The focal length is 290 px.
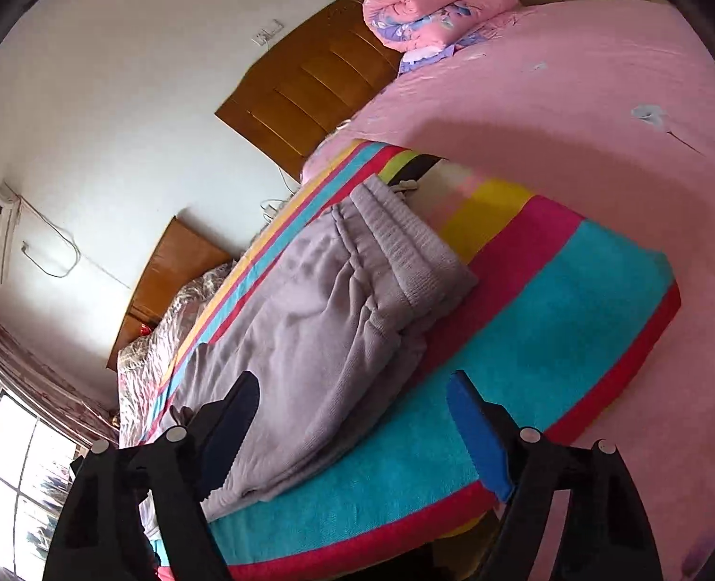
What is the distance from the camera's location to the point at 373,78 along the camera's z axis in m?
1.239

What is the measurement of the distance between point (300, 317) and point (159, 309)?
1953 millimetres

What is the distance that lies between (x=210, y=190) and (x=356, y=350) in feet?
5.558

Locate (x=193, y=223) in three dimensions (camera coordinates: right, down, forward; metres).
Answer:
(-0.998, -0.418, 1.543)

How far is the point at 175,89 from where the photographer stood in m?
1.111

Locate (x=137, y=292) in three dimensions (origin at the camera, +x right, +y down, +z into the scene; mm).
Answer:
(-1500, -3, 1574)

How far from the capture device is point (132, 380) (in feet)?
4.891

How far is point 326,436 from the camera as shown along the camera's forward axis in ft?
0.520

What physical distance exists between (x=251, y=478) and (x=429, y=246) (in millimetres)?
215

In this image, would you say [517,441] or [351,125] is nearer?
[517,441]

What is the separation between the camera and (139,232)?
144.5 cm

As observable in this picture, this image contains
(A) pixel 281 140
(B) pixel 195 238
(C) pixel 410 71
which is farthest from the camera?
(B) pixel 195 238

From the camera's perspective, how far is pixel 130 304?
1596 mm

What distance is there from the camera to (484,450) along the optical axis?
7.4 cm

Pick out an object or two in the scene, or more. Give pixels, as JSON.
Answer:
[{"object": "waistband", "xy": [397, 243]}]

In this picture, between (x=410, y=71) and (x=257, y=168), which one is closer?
(x=410, y=71)

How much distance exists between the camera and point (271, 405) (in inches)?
8.32

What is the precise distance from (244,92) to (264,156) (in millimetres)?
406
